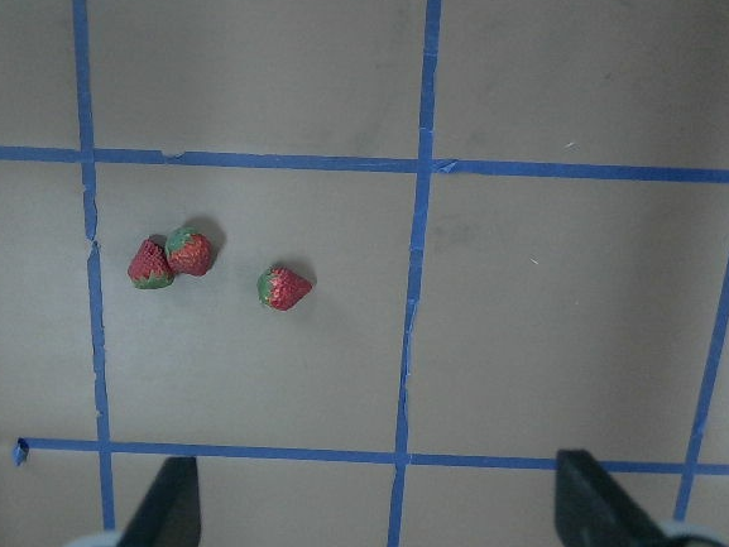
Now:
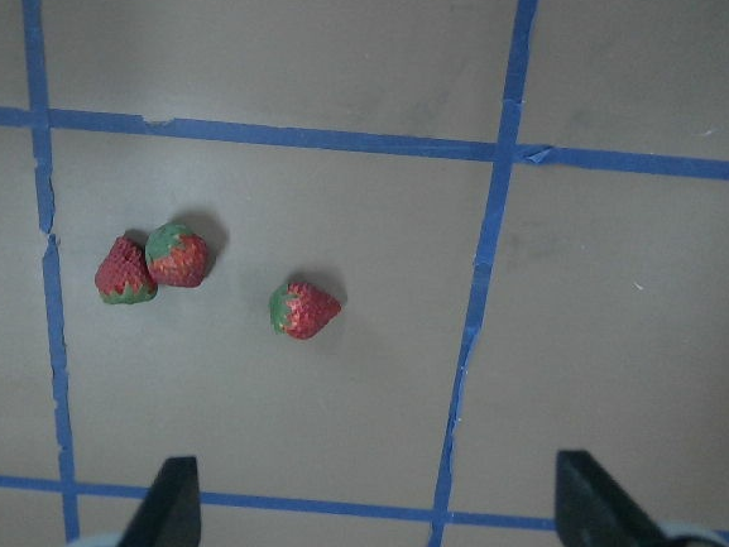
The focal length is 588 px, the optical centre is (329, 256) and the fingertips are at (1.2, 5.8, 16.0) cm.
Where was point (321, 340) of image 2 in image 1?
[298, 312]
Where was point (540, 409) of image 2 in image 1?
[471, 363]
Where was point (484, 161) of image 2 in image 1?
[410, 172]
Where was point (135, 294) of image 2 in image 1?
[158, 279]
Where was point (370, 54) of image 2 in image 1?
[322, 101]
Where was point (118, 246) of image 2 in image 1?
[144, 246]
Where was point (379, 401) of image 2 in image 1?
[346, 361]
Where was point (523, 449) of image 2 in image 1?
[462, 397]
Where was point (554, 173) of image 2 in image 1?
[461, 179]
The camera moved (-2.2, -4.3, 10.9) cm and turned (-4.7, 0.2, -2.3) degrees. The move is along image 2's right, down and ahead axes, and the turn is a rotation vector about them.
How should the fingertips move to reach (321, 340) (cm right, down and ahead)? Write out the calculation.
In image 1: (298, 312)
Lens distortion: small
With the camera's turn undone = (298, 312) rotated by (4.7, -0.2, 2.3) degrees = (295, 262)
Shift in y = 262 - 340 = -78 px
Pixels from centre = 262 - 256 = 6 px
Depth = (focal length × move down - pixels from centre × move ahead) / shift = (588 × (-4.3) - 6 × 10.9) / (-78) = (-2528.4 - 65.4) / (-78) = -2593.8 / (-78) = 33.3 cm
Right of the camera = (x - centre x) × depth / focal length = (321 - 329) × 33.3 / 588 = -0.5 cm
Down from the camera = (y - centre y) × depth / focal length = (340 - 256) × 33.3 / 588 = 4.8 cm
Offset = (right, down, depth) - fingertips = (-0.5, 4.8, 33.3) - (1.2, 5.8, 16.0) = (-1.7, -1.0, 17.3) cm
If I closed now, would that point be between the fingertips? no
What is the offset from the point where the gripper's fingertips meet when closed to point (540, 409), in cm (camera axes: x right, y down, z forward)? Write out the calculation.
In image 1: (471, 363)
Lens distortion: small
With the camera's turn undone = (471, 363) rotated by (4.7, -0.2, 2.3) degrees = (464, 319)
Shift in y = 319 - 409 = -90 px
Pixels from centre = 319 - 256 = 63 px
Depth = (focal length × move down - pixels from centre × move ahead) / shift = (588 × (-4.3) - 63 × 10.9) / (-90) = (-2528.4 - 686.7) / (-90) = -3215.1 / (-90) = 35.7 cm
Right of the camera = (x - centre x) × depth / focal length = (540 - 329) × 35.7 / 588 = 12.8 cm
Down from the camera = (y - centre y) × depth / focal length = (409 - 256) × 35.7 / 588 = 9.3 cm
Offset = (right, down, depth) - fingertips = (12.8, 9.3, 35.7) - (1.2, 5.8, 16.0) = (11.6, 3.5, 19.7) cm
If I closed now, would that point be between the fingertips? no
